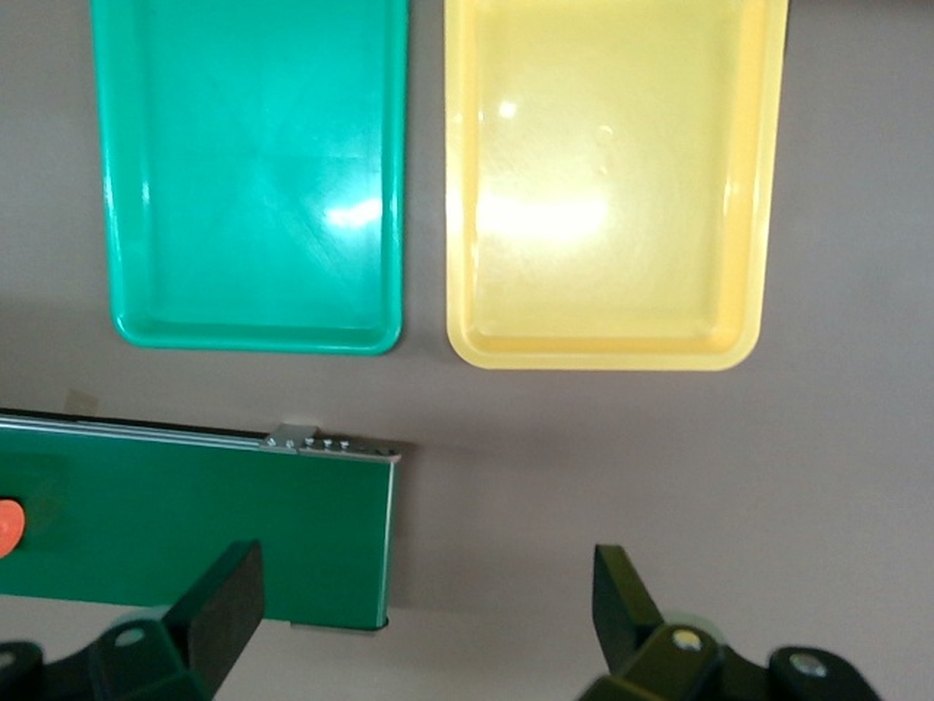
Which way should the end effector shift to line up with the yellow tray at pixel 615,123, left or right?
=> right
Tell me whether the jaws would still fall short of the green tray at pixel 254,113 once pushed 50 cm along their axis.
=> No
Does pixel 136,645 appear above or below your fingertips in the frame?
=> Below
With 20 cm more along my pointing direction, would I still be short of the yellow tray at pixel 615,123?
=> Yes
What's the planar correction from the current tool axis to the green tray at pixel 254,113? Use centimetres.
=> 17.1 to the left; 22.7 up
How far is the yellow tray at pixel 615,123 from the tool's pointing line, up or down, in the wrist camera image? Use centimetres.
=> 21.6 up
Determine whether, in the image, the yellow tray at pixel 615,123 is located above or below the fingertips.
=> Above
